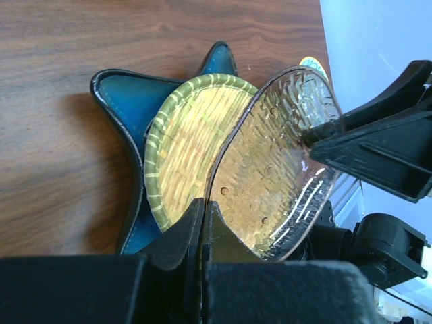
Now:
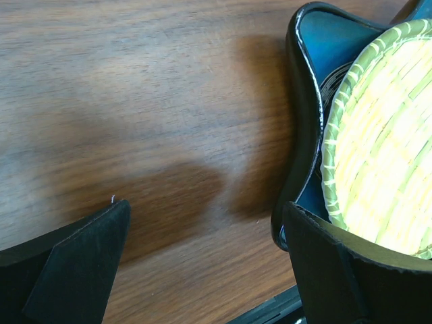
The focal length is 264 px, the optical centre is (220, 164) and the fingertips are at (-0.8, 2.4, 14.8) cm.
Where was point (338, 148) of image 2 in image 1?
[161, 179]
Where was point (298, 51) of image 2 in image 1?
[103, 108]
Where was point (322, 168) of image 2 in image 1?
[148, 198]
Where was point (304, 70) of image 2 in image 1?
[114, 123]
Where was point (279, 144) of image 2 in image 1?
[119, 184]
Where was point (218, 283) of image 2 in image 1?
out of view
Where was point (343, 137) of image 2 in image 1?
[164, 169]
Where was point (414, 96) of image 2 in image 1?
[224, 127]
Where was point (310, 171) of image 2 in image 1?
[138, 205]
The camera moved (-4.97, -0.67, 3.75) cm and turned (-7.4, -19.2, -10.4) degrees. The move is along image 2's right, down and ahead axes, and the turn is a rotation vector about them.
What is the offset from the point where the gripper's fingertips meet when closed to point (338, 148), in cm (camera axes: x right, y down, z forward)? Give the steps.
In image 1: (161, 179)
Lens distortion: small
Corrected for the turn = (161, 179) rotated by (7.4, 19.2, 10.4) degrees = (252, 142)
Disparity in x = 252 - 338 = -86 px
Pixels from centre = 252 - 220 = 32 px
Depth = (focal length * move right - pixels from centre * move ahead) / disparity = (264 * (-4.97) - 32 * 3.75) / (-86) = (-1312.08 - 120) / (-86) = -1432.08 / (-86) = 16.7 cm
Right of the camera = (x - centre x) * depth / focal length = (338 - 220) * 16.7 / 264 = 7.5 cm
Down from the camera = (y - centre y) * depth / focal length = (148 - 164) * 16.7 / 264 = -1.0 cm
From the fingertips = (right, down, depth) - fingertips = (7.5, -1.0, 16.7) - (-0.8, 2.4, 14.8) = (8.3, -3.4, 1.9) cm
If I closed now, would that point be between the fingertips? no
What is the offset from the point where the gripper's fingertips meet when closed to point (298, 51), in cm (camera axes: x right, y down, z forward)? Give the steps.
In image 1: (103, 108)
Lens distortion: small
Corrected for the turn = (103, 108) rotated by (7.4, 19.2, 10.4) degrees = (210, 65)
Disparity in x = 210 - 298 = -88 px
Pixels from centre = 210 - 220 = -10 px
Depth = (focal length * move right - pixels from centre * move ahead) / disparity = (264 * (-4.97) - (-10) * 3.75) / (-88) = (-1312.08 - (-37.5)) / (-88) = -1274.58 / (-88) = 14.5 cm
Right of the camera = (x - centre x) * depth / focal length = (298 - 220) * 14.5 / 264 = 4.3 cm
Down from the camera = (y - centre y) * depth / focal length = (51 - 164) * 14.5 / 264 = -6.2 cm
From the fingertips = (right, down, depth) - fingertips = (4.3, -6.2, 14.5) - (-0.8, 2.4, 14.8) = (5.1, -8.6, -0.3) cm
If I closed now, would that point be between the fingertips? no
